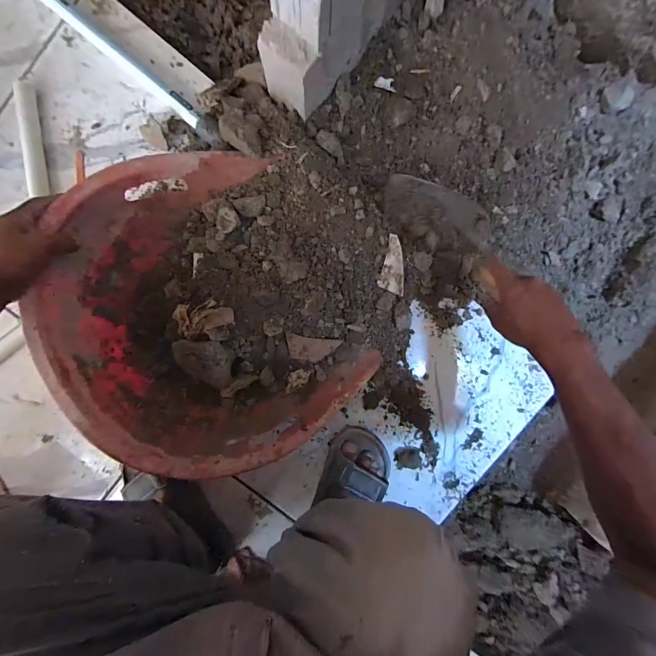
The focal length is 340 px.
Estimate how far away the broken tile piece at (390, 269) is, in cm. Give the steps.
Endpoints: (396, 235), (382, 289)
True size ≈ 9.0 cm
Size in pixels = sqrt((396 - 382)^2 + (289 - 235)^2) = 56 px
Depth = focal length * true size / size in pixels = 340 * 9.0 / 56 = 54.6 cm
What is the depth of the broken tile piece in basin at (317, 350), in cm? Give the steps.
Endpoints: (285, 334), (342, 342)
True size ≈ 9.1 cm
Size in pixels = sqrt((342 - 285)^2 + (342 - 334)^2) = 58 px
Depth = focal length * true size / size in pixels = 340 * 9.1 / 58 = 53.3 cm
